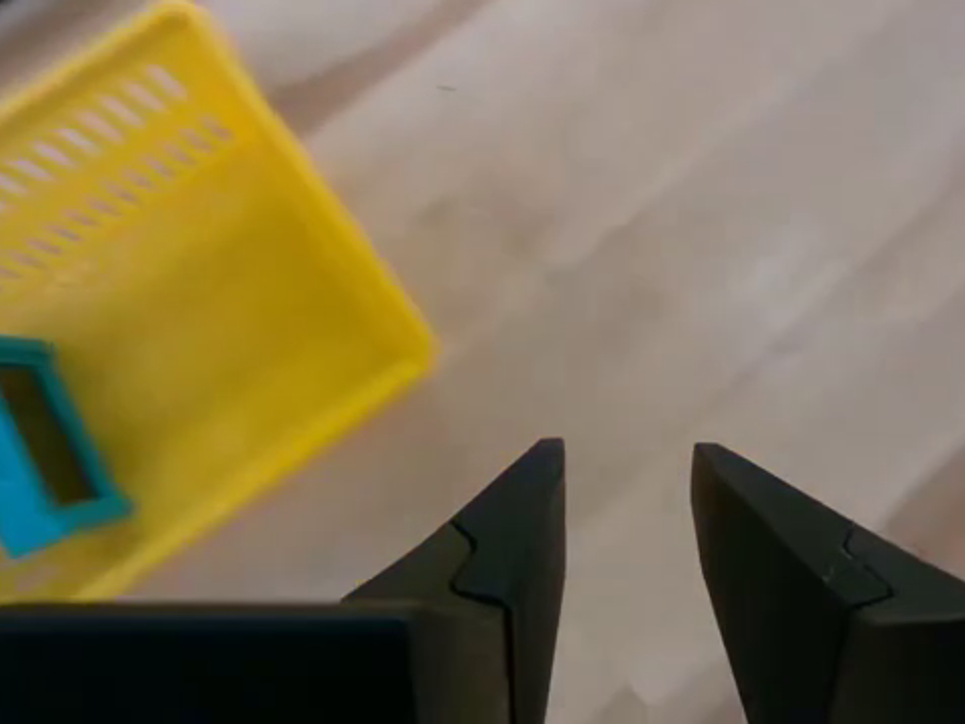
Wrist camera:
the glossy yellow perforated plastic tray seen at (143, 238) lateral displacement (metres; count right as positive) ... -0.148
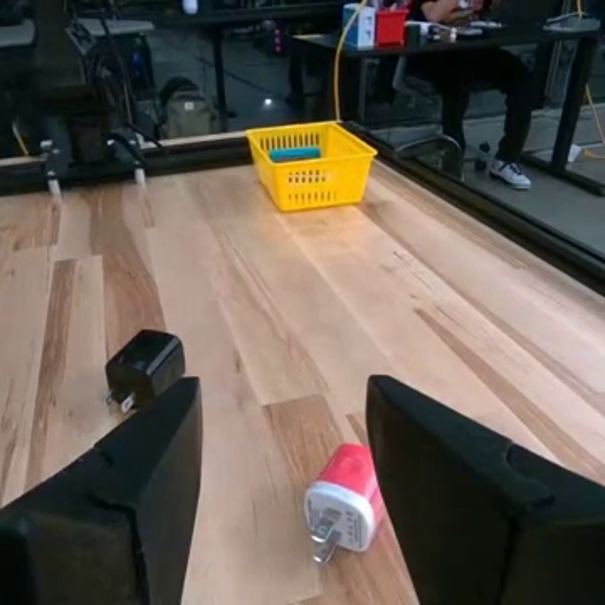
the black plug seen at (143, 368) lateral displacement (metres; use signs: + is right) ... -0.066
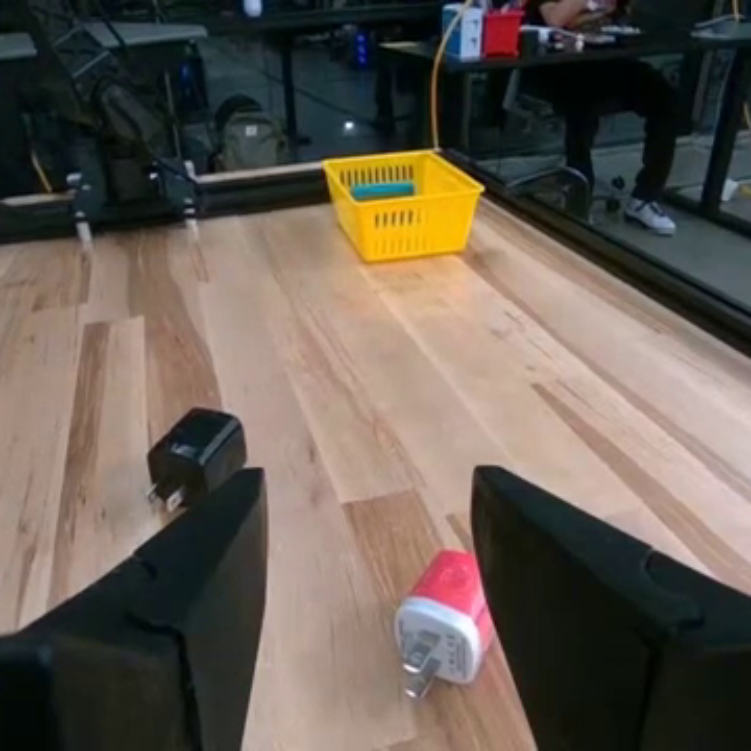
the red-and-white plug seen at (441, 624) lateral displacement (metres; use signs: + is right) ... 0.031
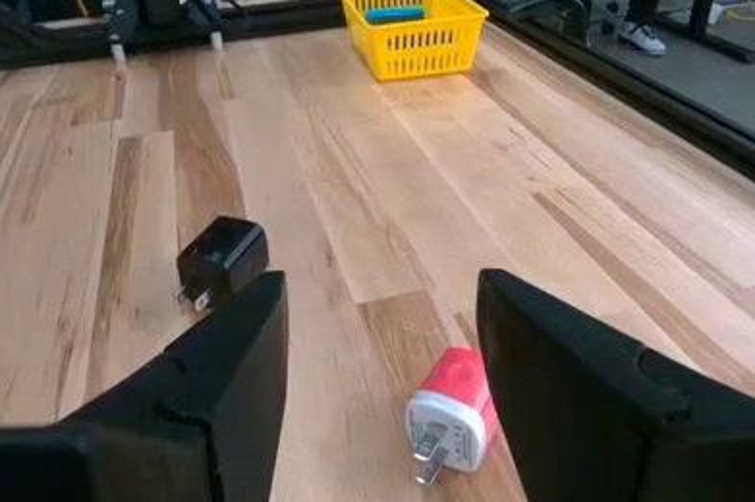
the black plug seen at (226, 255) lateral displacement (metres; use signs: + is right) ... -0.064
